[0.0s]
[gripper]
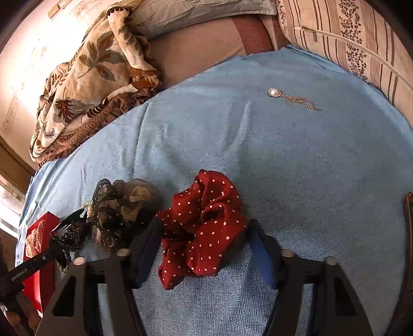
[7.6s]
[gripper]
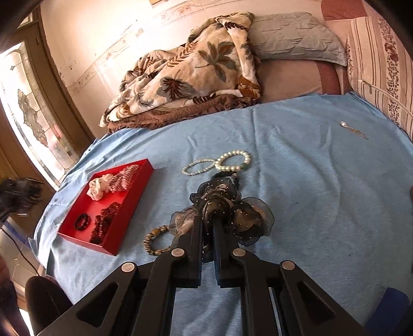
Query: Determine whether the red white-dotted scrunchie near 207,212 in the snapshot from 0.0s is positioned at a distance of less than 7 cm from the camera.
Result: No.
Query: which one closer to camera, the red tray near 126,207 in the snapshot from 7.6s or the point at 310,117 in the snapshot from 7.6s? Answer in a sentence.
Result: In the comparison between the red tray near 126,207 in the snapshot from 7.6s and the point at 310,117 in the snapshot from 7.6s, the closer to the camera is the red tray near 126,207 in the snapshot from 7.6s.
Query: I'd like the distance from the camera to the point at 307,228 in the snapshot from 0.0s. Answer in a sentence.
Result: Looking through the camera, the point at 307,228 in the snapshot from 0.0s is about 10.3 cm away.
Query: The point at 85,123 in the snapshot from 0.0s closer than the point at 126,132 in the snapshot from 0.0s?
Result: No.
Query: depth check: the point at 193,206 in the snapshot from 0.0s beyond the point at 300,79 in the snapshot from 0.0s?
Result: No.
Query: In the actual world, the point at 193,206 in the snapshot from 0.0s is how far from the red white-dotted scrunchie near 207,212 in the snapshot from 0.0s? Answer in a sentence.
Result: A string stretched from the point at 193,206 in the snapshot from 0.0s to the red white-dotted scrunchie near 207,212 in the snapshot from 0.0s would measure 1.3 cm.
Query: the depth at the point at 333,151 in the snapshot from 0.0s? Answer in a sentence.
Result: Seen from the camera, the point at 333,151 in the snapshot from 0.0s lies at a depth of 13.1 cm.
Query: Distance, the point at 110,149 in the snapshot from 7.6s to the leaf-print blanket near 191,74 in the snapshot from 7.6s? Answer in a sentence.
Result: The point at 110,149 in the snapshot from 7.6s and the leaf-print blanket near 191,74 in the snapshot from 7.6s sit about 49.5 cm from each other.
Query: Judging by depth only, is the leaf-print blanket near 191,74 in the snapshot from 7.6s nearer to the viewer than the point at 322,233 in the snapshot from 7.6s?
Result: No.
